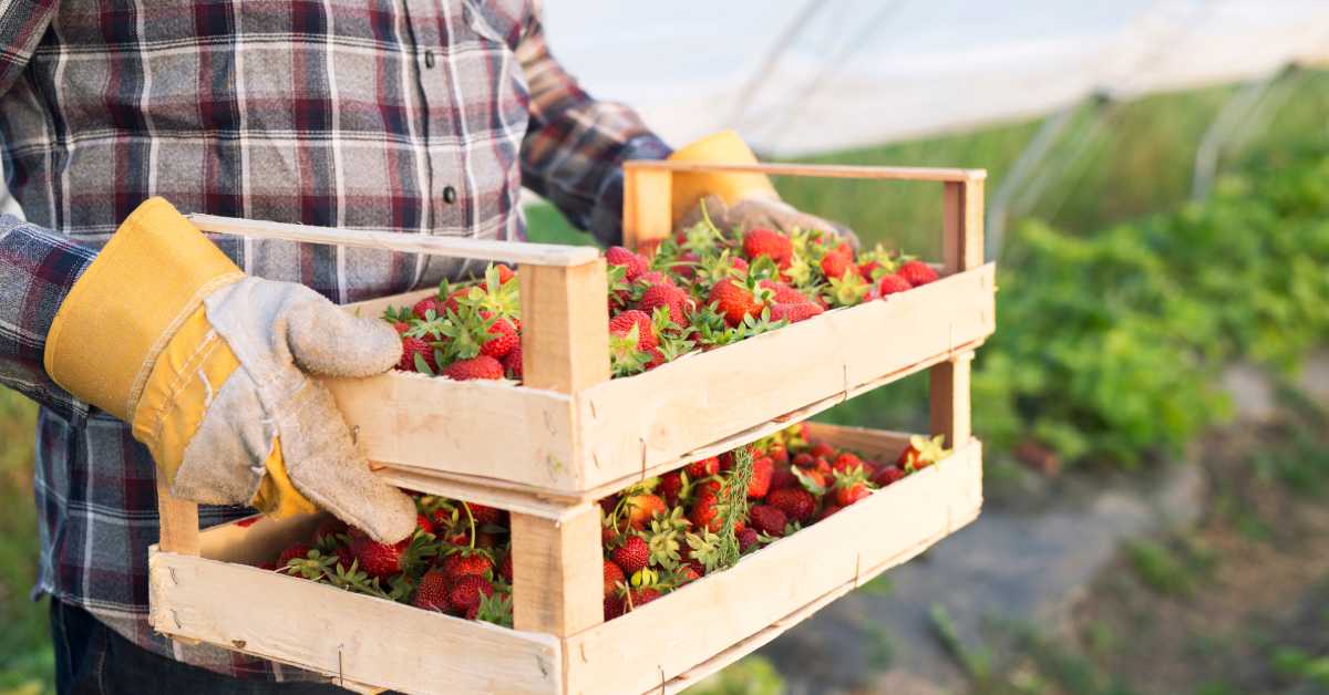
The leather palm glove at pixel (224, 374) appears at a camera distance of 976 millimetres.
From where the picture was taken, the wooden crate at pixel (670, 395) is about 1007 millimetres away.
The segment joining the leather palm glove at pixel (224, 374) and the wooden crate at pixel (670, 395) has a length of 270 millimetres.
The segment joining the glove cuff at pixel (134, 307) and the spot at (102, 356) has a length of 41 millimetres.
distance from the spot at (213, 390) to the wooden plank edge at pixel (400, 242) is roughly 143 millimetres
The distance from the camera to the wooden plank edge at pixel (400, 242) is 980 millimetres.
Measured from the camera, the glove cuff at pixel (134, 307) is 1009 millimetres away.
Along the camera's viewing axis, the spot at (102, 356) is 1021 millimetres out.
